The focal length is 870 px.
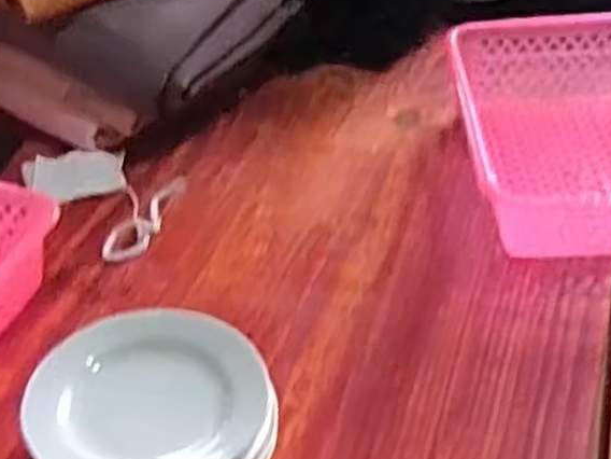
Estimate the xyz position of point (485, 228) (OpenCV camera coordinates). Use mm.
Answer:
(149, 1, 752)

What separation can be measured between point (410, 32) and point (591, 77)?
0.651ft

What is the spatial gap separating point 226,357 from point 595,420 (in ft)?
0.83

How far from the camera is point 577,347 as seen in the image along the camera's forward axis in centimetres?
64.3

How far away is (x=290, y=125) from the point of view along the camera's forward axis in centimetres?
90.2

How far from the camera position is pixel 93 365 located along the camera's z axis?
0.52m

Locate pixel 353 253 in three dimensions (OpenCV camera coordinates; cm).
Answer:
(3.9, 2.1, 73.2)

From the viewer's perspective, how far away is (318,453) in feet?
1.85

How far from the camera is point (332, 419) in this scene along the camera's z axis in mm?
588

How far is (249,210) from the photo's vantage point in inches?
30.92

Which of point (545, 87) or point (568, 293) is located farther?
point (545, 87)

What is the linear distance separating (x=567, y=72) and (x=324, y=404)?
48.0 cm

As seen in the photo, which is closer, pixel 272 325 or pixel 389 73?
pixel 272 325

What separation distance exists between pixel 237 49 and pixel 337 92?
13.2cm

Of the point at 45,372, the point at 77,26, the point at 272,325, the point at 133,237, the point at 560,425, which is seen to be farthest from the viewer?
the point at 77,26

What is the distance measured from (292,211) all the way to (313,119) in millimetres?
160

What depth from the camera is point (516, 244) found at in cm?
72.4

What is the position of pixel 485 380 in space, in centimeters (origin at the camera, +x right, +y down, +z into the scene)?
(12.5, 10.6, 61.6)

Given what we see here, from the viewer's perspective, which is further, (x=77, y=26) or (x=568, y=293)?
(x=77, y=26)

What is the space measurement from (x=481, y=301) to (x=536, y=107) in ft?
0.99

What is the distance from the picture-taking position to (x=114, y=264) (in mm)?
723

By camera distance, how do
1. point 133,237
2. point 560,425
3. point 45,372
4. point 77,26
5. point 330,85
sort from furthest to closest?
point 330,85, point 77,26, point 133,237, point 560,425, point 45,372

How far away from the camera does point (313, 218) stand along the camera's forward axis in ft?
2.54
